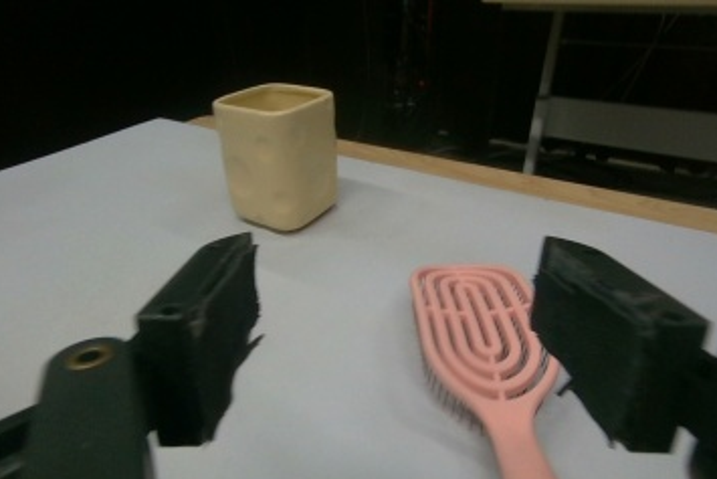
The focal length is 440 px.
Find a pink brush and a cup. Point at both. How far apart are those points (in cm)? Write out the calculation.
Pink brush: at (495, 368), depth ≈ 22.3 cm
Cup: at (271, 116), depth ≈ 33.3 cm
Offset in the image plane ≈ 20.9 cm
Depth offset = 33.3 - 22.3 = 11.0 cm
Total distance = √(offset in the image plane² + depth offset²) = √(20.9² + 11.0²) = 23.6 cm
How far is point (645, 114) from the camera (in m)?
1.455
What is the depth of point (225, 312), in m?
0.080
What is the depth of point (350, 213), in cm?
42.5
